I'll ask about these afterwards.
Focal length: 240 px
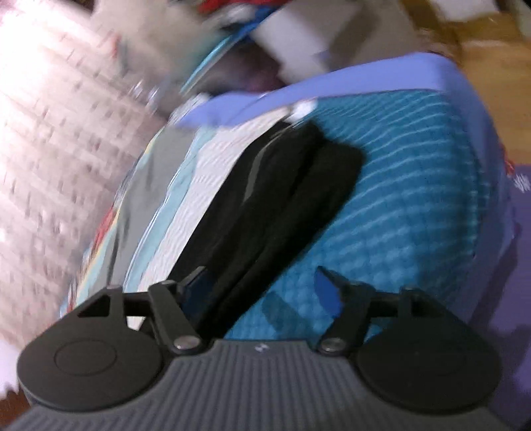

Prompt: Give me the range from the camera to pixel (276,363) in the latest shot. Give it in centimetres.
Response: That's 4.9 cm.

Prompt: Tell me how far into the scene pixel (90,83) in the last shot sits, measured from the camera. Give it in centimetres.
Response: The camera is 104.3 cm from pixel (90,83) in the last shot.

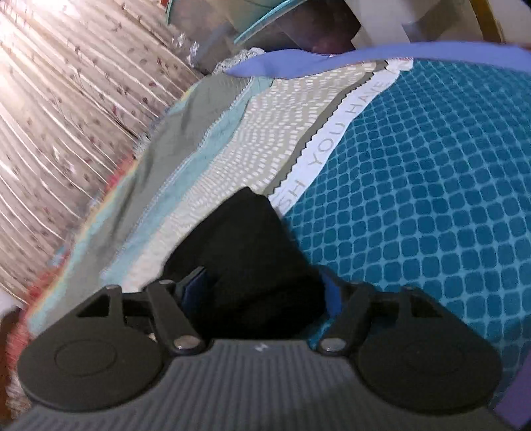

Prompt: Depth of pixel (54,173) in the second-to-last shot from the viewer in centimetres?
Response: Around 105.7 cm.

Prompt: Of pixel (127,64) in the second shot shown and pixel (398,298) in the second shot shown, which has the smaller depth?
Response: Pixel (398,298) in the second shot shown is the nearer one.

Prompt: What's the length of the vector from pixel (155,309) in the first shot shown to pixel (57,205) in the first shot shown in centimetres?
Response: My estimate is 152.7 cm.

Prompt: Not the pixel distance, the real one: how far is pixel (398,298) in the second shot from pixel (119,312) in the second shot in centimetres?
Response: Best guess: 9.3 cm.

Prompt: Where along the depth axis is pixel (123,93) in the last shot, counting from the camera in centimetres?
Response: 102.7 cm or so.

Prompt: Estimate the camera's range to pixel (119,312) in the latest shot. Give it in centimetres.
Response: Looks like 6.4 cm.

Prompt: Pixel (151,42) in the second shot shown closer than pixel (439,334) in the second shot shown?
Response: no

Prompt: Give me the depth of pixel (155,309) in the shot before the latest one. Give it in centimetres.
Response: About 7.1 cm from the camera.

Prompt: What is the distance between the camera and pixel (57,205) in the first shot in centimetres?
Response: Pixel (57,205) in the first shot sits about 109.4 cm away.

